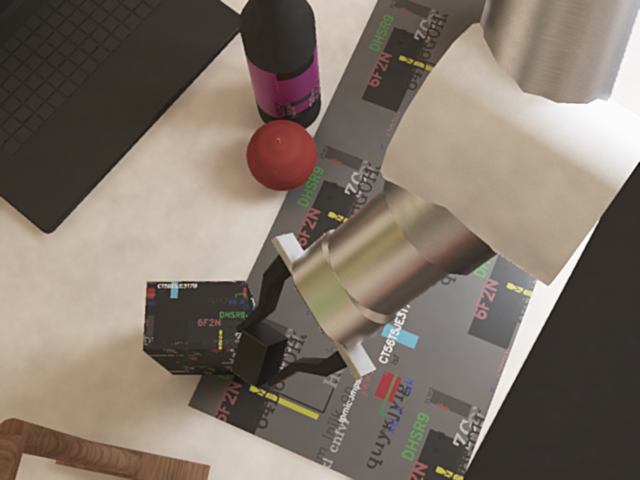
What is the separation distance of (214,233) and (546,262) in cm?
58.6

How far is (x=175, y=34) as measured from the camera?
1100 millimetres

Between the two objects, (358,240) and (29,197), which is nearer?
(358,240)

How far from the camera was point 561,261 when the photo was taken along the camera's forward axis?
1.625 feet

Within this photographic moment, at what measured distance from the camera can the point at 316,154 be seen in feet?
3.322

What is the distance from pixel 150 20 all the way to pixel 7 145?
0.745 ft

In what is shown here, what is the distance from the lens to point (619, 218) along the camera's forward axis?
1.788 metres

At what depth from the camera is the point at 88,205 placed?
41.40 inches

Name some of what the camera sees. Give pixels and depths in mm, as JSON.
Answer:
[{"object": "box", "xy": [195, 324], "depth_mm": 850}]

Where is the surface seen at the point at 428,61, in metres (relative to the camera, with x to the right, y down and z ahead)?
(0.130, -0.213, 1.089)

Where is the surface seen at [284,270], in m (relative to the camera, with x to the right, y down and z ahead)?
(-0.025, 0.022, 0.642)

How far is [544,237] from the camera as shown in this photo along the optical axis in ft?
1.621

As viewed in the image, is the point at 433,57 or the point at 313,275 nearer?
the point at 313,275

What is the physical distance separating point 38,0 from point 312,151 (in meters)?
0.409

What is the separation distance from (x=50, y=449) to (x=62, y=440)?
0.076 feet

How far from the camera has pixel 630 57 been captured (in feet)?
3.554

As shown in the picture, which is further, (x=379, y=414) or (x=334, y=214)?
(x=334, y=214)

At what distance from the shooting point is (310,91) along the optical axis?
994mm
